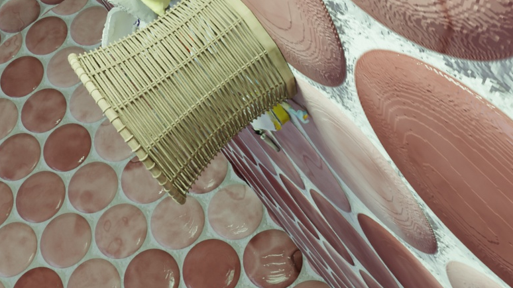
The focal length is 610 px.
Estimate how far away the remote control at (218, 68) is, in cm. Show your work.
Edges: (188, 61), (242, 61)
True size across the line of sight ≈ 9.3 cm
Size in pixels = 242 − 188 = 54 px
Depth = focal length × true size ÷ size in pixels = 610 × 9.3 ÷ 54 = 105.1 cm
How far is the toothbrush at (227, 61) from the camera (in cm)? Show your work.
Edges: (213, 58), (242, 61)
True size across the line of sight ≈ 4.7 cm
Size in pixels = √((242 − 213)² + (61 − 58)²) = 29 px
Depth = focal length × true size ÷ size in pixels = 610 × 4.7 ÷ 29 = 98.9 cm
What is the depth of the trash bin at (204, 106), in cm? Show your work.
Edges: (204, 55), (204, 156)
True size across the line of sight ≈ 20.6 cm
Size in pixels = 156 − 55 = 101 px
Depth = focal length × true size ÷ size in pixels = 610 × 20.6 ÷ 101 = 124.4 cm
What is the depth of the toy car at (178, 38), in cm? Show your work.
Edges: (173, 21), (192, 55)
True size across the line of sight ≈ 6.6 cm
Size in pixels = √((192 − 173)² + (55 − 21)²) = 39 px
Depth = focal length × true size ÷ size in pixels = 610 × 6.6 ÷ 39 = 103.2 cm
